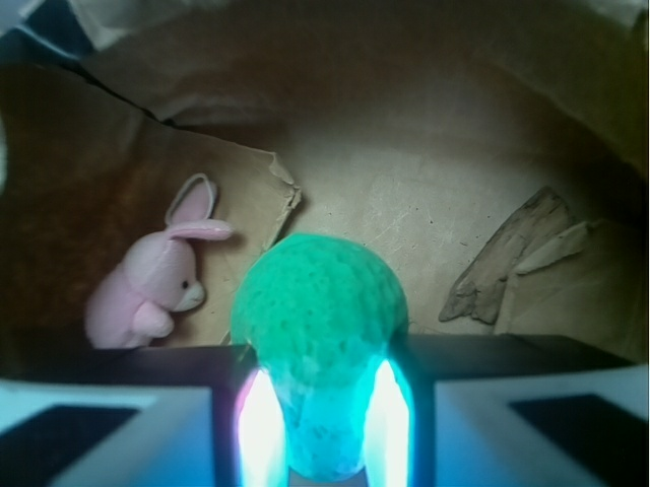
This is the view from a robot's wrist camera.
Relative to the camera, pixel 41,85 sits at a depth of 4.7 in.
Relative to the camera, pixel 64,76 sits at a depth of 4.9 in.
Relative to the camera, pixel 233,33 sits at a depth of 5.0 in.
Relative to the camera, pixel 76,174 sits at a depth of 6.2 in.
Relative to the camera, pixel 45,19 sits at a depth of 3.3 in.
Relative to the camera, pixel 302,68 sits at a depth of 5.7 in.
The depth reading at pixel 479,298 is 5.1 in.
